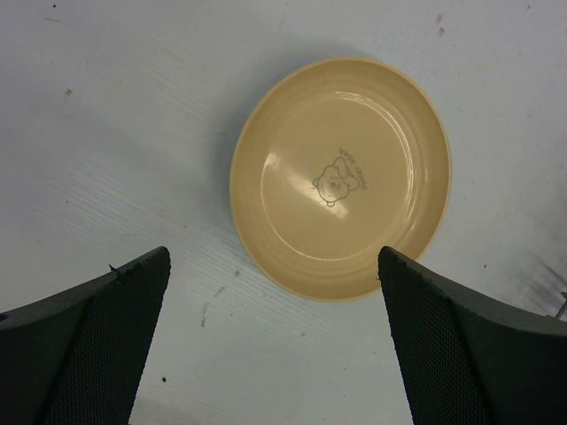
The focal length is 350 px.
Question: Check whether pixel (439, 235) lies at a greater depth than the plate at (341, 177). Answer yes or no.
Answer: Yes.

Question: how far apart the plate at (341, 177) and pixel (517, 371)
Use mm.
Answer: 246 millimetres.

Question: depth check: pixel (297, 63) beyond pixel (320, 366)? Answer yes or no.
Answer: No.

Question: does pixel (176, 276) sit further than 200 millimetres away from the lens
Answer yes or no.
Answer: Yes.

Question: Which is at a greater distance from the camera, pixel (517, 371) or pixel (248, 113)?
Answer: Pixel (248, 113).

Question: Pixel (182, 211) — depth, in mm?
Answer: 285 millimetres.

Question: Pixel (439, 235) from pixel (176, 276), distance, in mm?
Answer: 258 millimetres.

